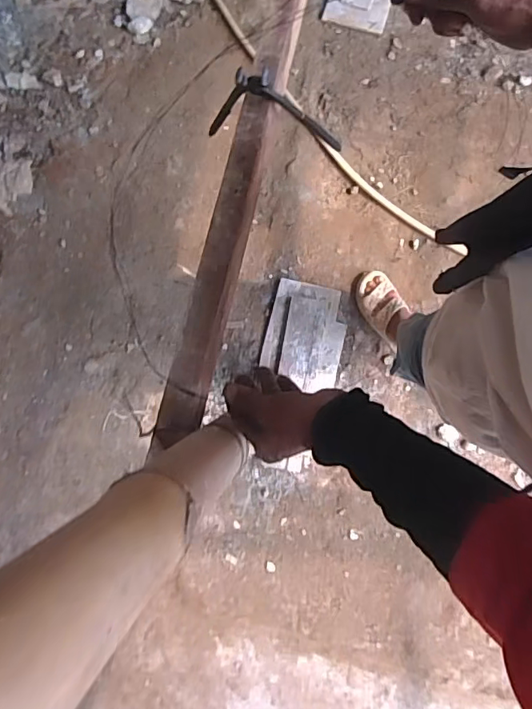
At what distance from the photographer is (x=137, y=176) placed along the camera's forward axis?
1523mm

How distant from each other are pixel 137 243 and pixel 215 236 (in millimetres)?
1030

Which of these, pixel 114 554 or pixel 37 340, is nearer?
pixel 114 554

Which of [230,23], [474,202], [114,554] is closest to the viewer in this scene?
[114,554]

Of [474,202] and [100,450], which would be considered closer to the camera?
[474,202]

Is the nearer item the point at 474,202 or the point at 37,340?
the point at 474,202

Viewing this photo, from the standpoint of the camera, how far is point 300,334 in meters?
1.389

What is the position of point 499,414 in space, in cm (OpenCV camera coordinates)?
(18.0, 3.9, 38.5)

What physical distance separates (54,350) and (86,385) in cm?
15.3

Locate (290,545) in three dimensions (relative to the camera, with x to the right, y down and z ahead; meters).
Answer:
(0.078, 0.456, 1.487)

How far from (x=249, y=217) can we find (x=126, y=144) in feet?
3.850

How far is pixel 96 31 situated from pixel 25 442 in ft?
4.623

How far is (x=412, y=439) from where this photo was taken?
0.473 metres

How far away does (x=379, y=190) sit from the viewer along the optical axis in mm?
1430

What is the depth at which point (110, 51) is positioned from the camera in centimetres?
161.6

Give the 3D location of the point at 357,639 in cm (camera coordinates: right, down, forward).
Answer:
(24.6, 66.5, 147.4)

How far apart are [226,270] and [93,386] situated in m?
1.066

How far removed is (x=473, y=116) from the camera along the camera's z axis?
4.468ft

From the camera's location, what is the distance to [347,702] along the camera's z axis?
4.908 ft

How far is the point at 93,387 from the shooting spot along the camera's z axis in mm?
1538

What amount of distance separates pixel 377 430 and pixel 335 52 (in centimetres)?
141.6

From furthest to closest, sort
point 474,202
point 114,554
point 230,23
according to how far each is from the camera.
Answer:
point 230,23 → point 474,202 → point 114,554

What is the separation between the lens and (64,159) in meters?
1.595
